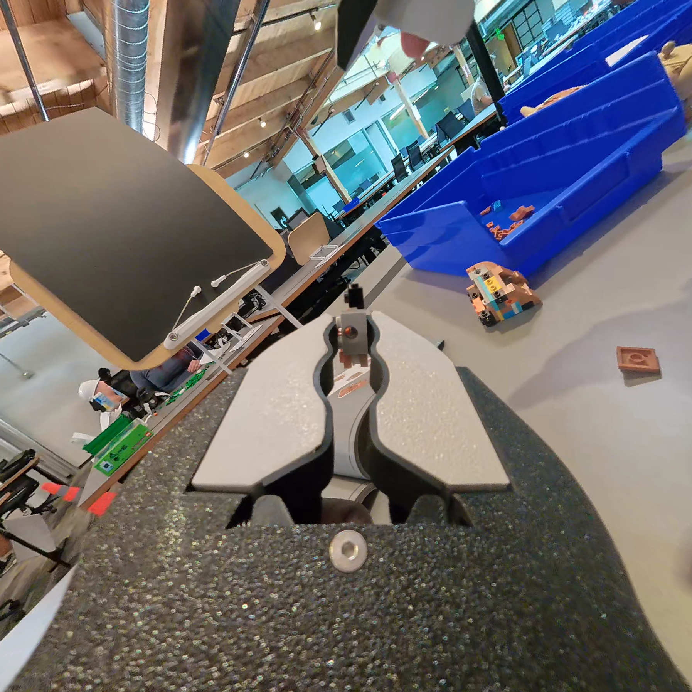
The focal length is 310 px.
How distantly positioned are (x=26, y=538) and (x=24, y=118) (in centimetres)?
402.0

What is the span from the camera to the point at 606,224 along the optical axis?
0.963 ft

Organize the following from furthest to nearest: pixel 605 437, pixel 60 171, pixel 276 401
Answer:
pixel 60 171, pixel 605 437, pixel 276 401

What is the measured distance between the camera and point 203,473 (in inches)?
2.62

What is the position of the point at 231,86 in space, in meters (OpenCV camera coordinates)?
(-1.566, -3.544, 4.211)

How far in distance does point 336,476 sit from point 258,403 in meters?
0.185

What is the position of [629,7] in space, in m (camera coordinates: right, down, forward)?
(0.590, -0.702, 0.620)

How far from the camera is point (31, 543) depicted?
280.6 centimetres

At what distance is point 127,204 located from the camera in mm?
501

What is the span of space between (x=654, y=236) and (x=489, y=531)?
0.313 meters

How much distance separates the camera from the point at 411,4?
15.4 centimetres

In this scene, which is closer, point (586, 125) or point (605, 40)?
point (586, 125)

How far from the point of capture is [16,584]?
3384mm

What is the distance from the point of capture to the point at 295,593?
1.81 inches

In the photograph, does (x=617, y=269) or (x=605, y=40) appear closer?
(x=617, y=269)

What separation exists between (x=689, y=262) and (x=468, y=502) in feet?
0.874

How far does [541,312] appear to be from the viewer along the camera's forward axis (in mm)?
257

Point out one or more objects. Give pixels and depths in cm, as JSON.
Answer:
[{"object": "partly built brown lego model", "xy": [498, 295], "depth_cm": 25.8}, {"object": "blue bin", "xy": [542, 193], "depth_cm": 44.3}, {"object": "brown square plate", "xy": [638, 359], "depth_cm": 17.2}]
